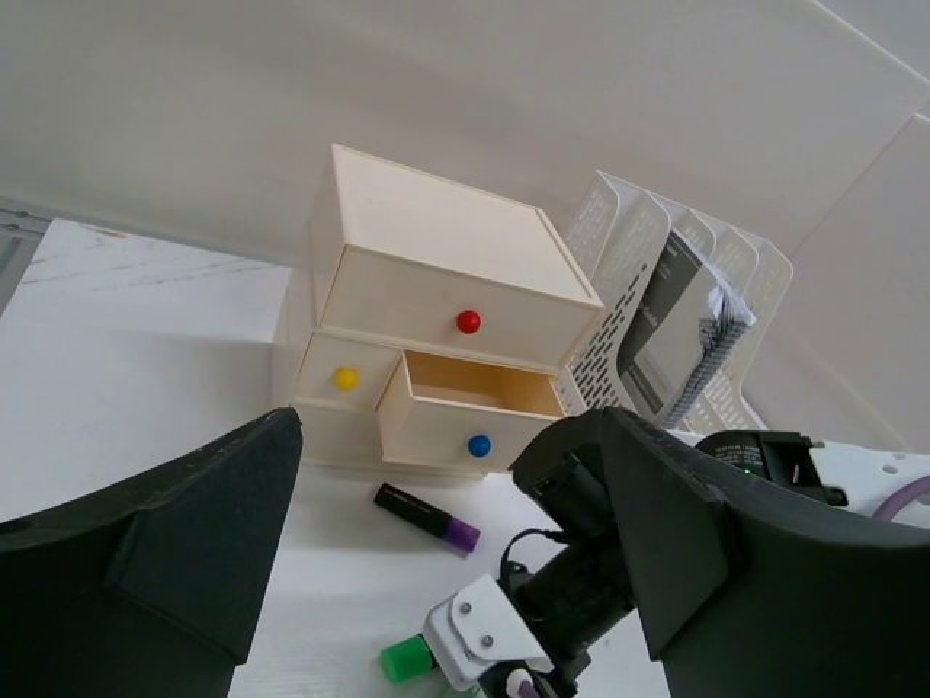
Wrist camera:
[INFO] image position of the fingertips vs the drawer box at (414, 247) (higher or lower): lower
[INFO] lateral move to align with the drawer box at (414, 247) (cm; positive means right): -3.3
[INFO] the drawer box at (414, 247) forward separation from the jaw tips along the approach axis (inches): 9.7
